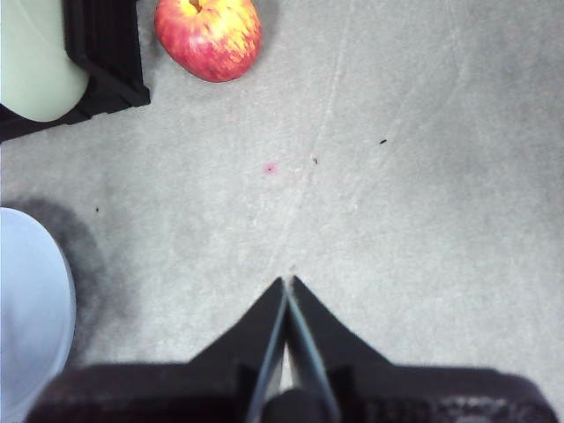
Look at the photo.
Forward distance along the approach axis, fingertips to the apple @ (208, 35)? Tell me briefly. Answer: Looks like 18.6cm.
For a straight-on approach to the apple @ (208, 35), what lateral and vertical repositioning does the gripper need first? Answer in a sentence. Answer: Correction is 5.5cm left and 8.5cm up.
what correction lines the end effector up with the green plate @ (32, 61)? horizontal and vertical
Answer in a sentence. Answer: 15.9cm left and 7.0cm up should do it.
What's the approach-axis offset to the green plate @ (32, 61) from the fingertips? Tell me briefly. Answer: Around 14.9cm forward.
